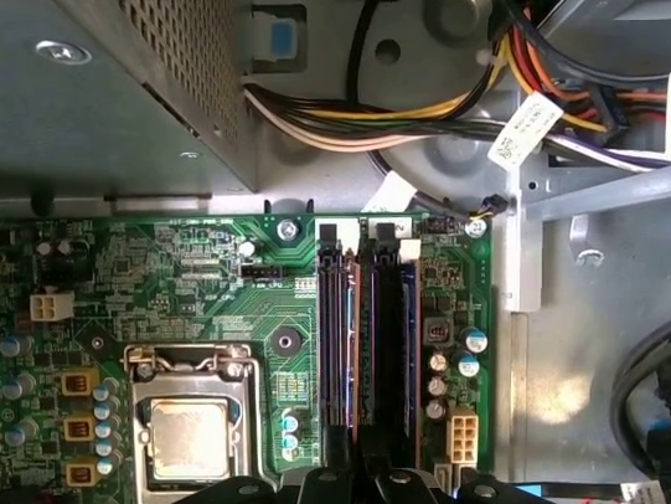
Q: Suppose you trimmed away the right half of the picture. Would most of the motherboard at 112,368 remain?
A: yes
Q: Which side border of the image, left or right, has more space between it and the silver square processor?
A: right
Q: Imagine wiping the image blank with a sideways stroke beginning at the left border. Does the silver square processor vanish ahead of the centre point?
A: yes
